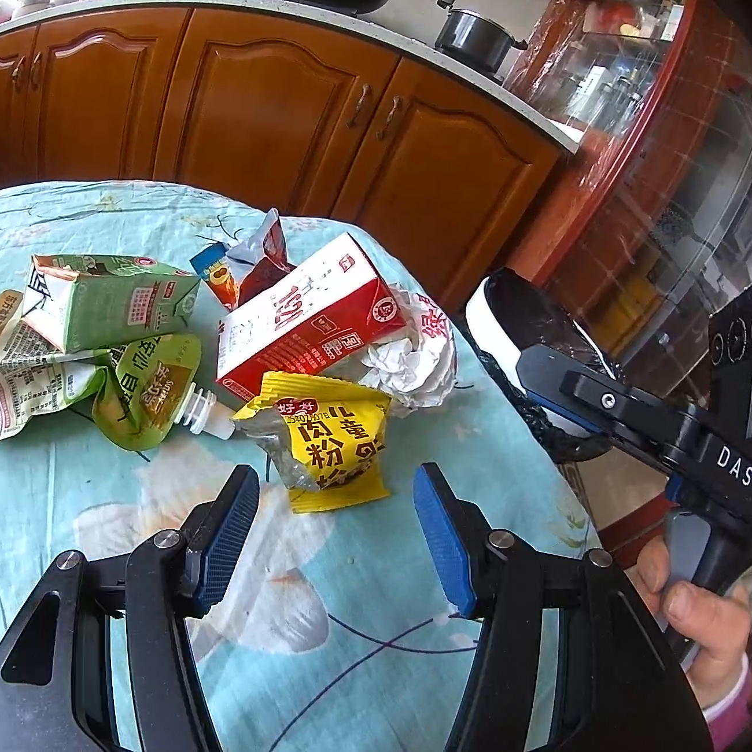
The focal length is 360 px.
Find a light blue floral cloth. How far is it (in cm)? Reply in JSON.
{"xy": [332, 643], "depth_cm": 11.2}
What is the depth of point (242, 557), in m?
0.13
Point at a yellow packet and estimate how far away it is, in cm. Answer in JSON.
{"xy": [332, 421], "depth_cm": 13.7}
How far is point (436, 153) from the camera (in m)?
0.66
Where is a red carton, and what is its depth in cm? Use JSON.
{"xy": [332, 303], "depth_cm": 13.7}
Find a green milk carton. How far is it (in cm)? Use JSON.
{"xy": [81, 303], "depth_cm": 10.8}
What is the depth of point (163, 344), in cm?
14.6
